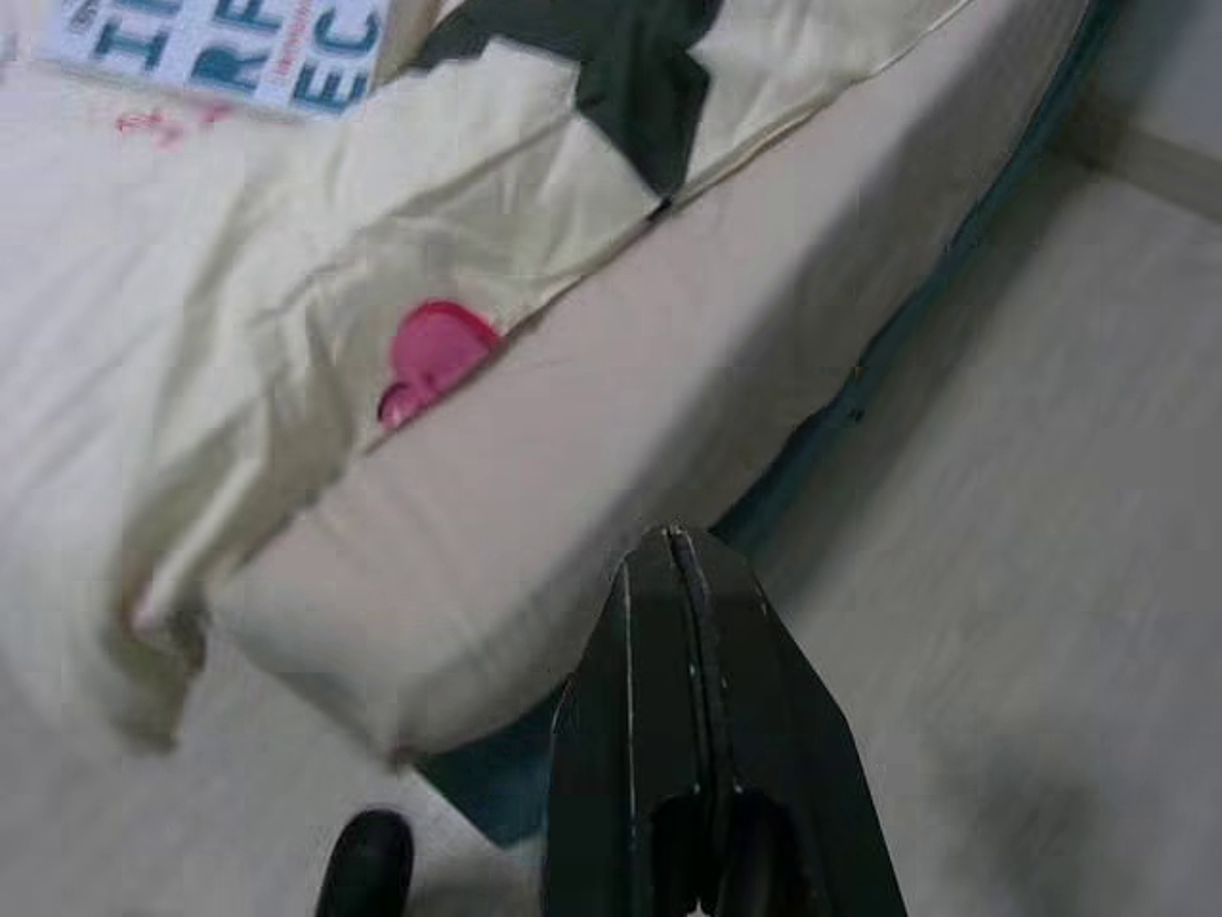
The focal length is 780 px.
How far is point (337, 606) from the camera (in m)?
0.37
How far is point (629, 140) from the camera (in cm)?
39.6
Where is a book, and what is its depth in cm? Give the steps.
Location: (287, 56)
Endpoints: (48, 58), (377, 58)
Apparent span = 377 - 48 = 329 px
Physical span: about 19.2 cm
Distance from the camera = focal length * physical span / apparent span = 780 * 19.2 / 329 = 45.5 cm
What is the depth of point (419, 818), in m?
0.72
